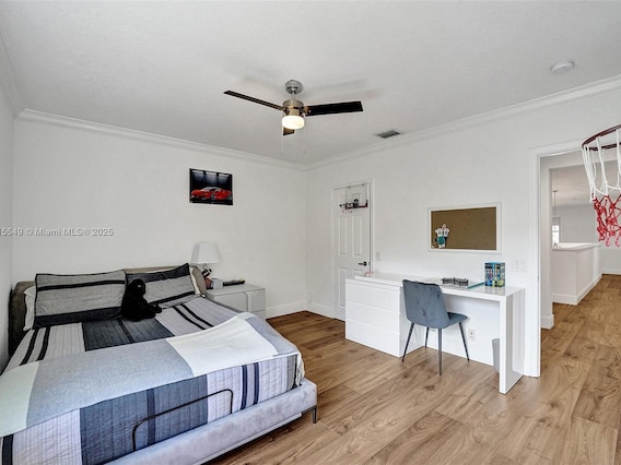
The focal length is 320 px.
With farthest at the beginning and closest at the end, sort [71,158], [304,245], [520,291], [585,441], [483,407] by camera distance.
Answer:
[304,245] → [71,158] → [520,291] → [483,407] → [585,441]

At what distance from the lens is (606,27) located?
181 cm

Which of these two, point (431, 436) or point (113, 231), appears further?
point (113, 231)

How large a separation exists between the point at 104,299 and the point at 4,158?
1.42m

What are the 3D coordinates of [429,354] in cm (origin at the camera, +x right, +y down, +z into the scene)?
(132, 136, 349)

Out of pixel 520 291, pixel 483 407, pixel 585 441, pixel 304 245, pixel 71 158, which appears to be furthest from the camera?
pixel 304 245

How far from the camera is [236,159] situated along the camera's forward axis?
463cm

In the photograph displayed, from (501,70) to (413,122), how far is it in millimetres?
1134

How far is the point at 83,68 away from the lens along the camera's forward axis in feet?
7.72

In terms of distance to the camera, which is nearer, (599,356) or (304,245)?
(599,356)

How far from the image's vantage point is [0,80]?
7.88 feet

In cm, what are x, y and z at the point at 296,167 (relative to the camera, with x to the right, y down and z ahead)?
(-22, -108, 528)

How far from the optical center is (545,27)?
5.96ft

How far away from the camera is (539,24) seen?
1788 millimetres

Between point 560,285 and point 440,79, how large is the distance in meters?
5.11

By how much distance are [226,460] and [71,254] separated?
9.01 ft

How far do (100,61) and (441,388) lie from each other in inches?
144

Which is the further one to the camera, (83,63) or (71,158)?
(71,158)

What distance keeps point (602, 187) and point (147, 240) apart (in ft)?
14.0

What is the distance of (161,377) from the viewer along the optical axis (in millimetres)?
1779

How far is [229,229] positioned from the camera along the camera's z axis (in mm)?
4580

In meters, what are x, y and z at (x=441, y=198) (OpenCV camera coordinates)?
(1.51, -0.40, 3.60)

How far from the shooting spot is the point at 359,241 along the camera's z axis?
4.58 metres
